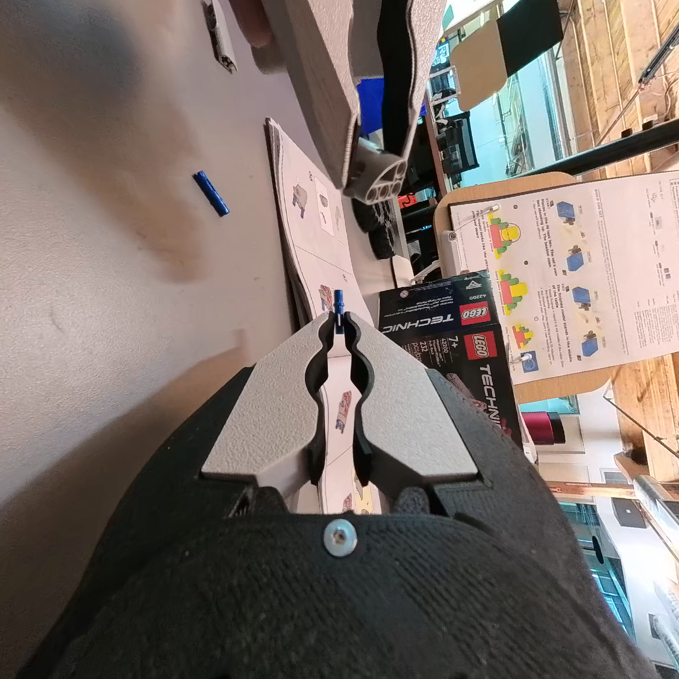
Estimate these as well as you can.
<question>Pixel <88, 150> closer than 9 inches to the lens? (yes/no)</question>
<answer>yes</answer>
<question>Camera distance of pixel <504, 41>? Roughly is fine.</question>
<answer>55 inches</answer>
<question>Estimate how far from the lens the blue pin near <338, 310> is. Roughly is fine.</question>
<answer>5 inches</answer>
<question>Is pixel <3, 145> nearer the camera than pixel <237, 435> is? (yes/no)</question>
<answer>no</answer>
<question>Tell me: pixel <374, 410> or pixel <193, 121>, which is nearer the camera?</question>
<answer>pixel <374, 410></answer>
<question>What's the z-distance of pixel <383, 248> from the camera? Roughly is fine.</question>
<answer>16 inches</answer>
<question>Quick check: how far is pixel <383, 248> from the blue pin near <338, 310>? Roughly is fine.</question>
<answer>12 inches</answer>
